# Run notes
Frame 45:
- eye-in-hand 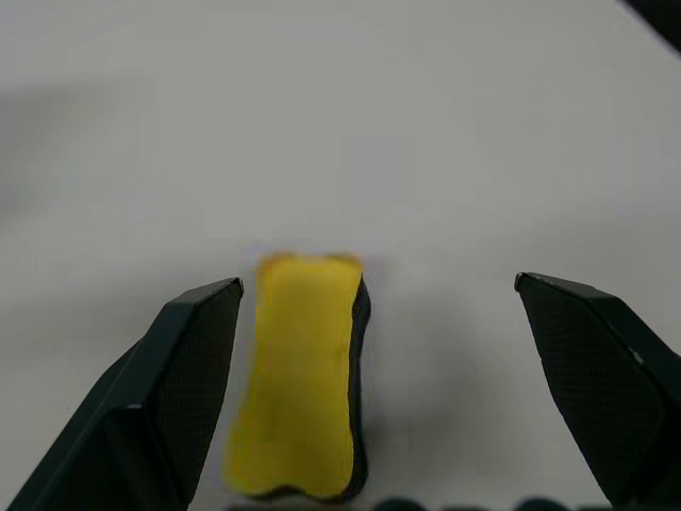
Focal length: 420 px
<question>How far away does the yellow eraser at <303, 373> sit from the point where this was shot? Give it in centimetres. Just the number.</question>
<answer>12.4</answer>
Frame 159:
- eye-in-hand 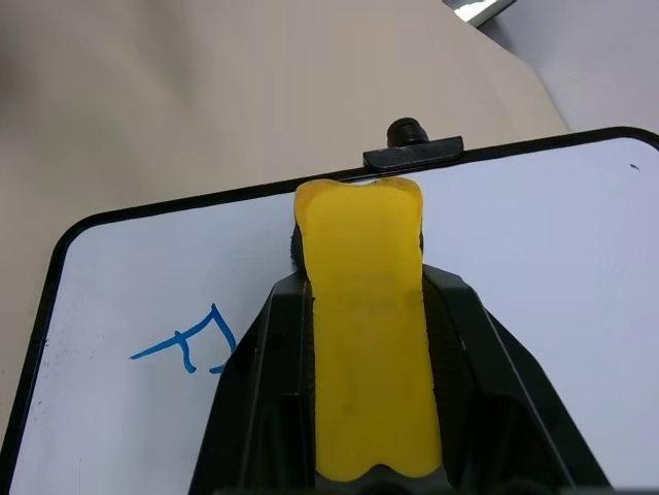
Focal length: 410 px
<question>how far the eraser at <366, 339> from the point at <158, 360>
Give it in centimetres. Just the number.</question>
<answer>6.1</answer>
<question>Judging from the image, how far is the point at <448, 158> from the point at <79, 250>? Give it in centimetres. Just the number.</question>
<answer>11.6</answer>
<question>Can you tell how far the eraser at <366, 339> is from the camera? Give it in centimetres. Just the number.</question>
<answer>8.5</answer>
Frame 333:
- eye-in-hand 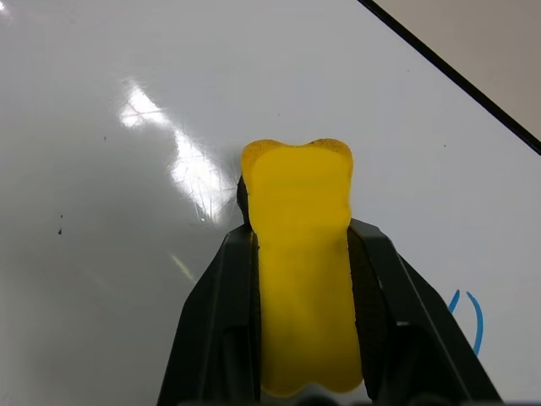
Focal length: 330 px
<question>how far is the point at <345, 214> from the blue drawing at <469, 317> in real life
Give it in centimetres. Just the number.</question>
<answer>7.5</answer>
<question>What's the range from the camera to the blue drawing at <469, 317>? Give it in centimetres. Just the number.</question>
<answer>12.4</answer>
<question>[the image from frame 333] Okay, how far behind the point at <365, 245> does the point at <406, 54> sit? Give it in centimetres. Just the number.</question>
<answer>6.7</answer>
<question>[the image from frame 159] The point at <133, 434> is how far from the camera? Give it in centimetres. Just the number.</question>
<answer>10.2</answer>
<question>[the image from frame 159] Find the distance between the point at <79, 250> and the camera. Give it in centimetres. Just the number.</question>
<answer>12.6</answer>
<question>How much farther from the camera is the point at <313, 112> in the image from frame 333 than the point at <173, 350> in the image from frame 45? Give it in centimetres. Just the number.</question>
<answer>6.6</answer>
